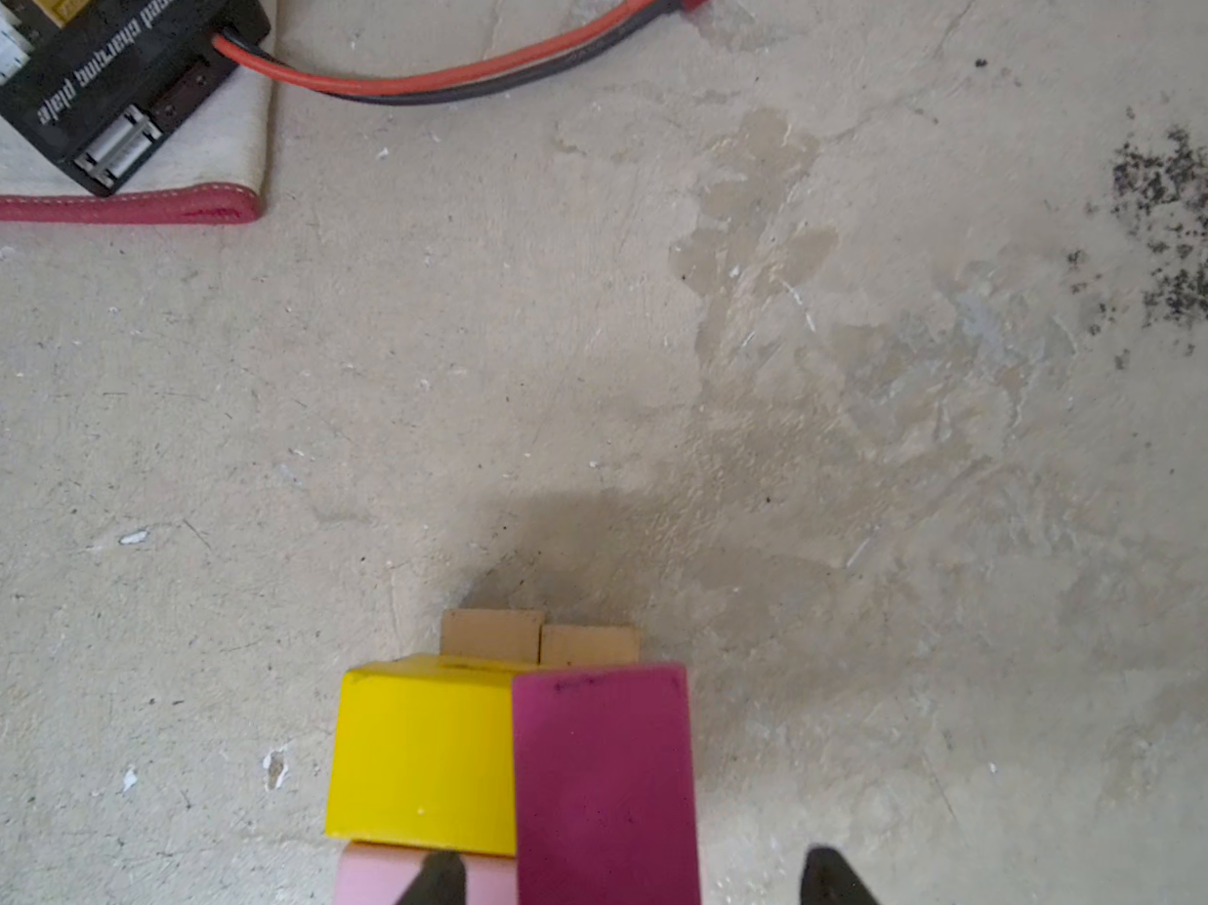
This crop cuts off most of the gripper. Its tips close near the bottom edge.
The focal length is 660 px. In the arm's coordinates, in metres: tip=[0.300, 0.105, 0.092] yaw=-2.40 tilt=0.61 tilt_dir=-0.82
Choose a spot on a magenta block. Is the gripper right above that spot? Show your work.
Magenta block: at (612, 876)
Spot straight below the gripper: (622, 870)
Offset right in the image ≈ -0.001 m
Offset up in the image ≈ -0.001 m
Image right, in the arm's axes = (cos(yaw), sin(yaw)) = (cos(-2.40), sin(-2.40)) = (-0.737, -0.675)
Image up, in the arm's axes = (-sin(yaw), cos(yaw)) = (0.675, -0.737)
Move = offset right × image right + offset up × image up = -0.001 × (-0.737, -0.675) + (-0.001) × (0.675, -0.737) = (0.000, 0.001) m
Goal = tip + move = (0.300, 0.105) + (0.000, 0.001) = (0.300, 0.106) m
Distance to move = √(0.000² + 0.001²) = 0.001 m
Lined up (within 0.02 m)? 0.001 < 0.02, so yes
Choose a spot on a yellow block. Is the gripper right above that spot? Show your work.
Yellow block: at (424, 759)
Spot straight below the gripper: (622, 870)
Offset right in the image ≈ -0.036 m
Offset up in the image ≈ 0.013 m
Image right, in the arm's axes = (cos(yaw), sin(yaw)) = (cos(-2.40), sin(-2.40)) = (-0.737, -0.675)
Image up, in the arm's axes = (-sin(yaw), cos(yaw)) = (0.675, -0.737)
Move = offset right × image right + offset up × image up = -0.036 × (-0.737, -0.675) + 0.013 × (0.675, -0.737) = (0.035, 0.015) m
Goal = tip + move = (0.300, 0.105) + (0.035, 0.015) = (0.335, 0.120) m
Distance to move = √(0.035² + 0.015²) = 0.038 m
Lined up (within 0.02 m)? 0.038 ≥ 0.02, so no
